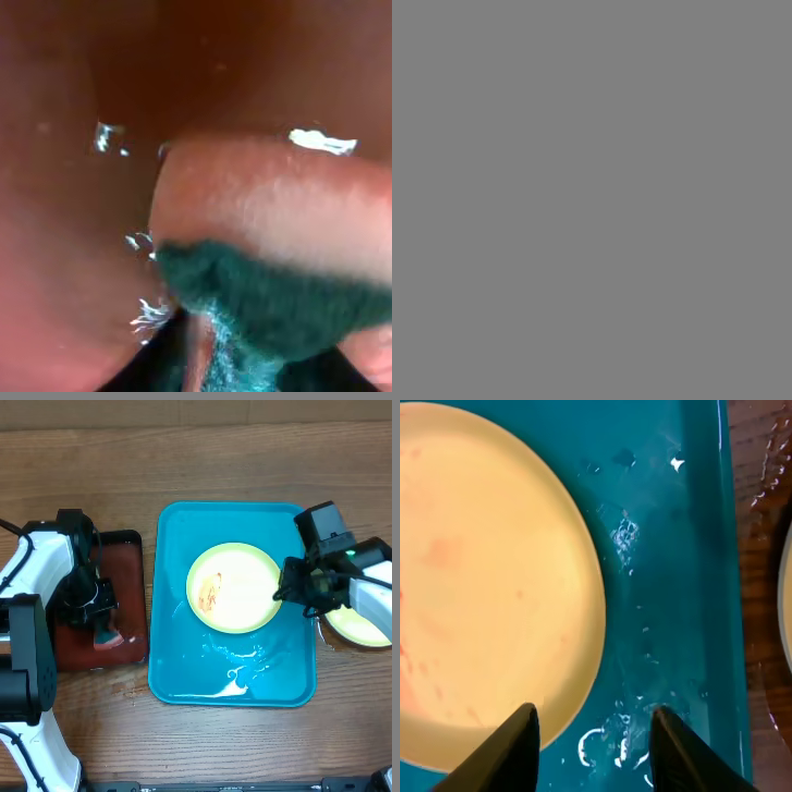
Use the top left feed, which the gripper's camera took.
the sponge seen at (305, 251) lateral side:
Right.
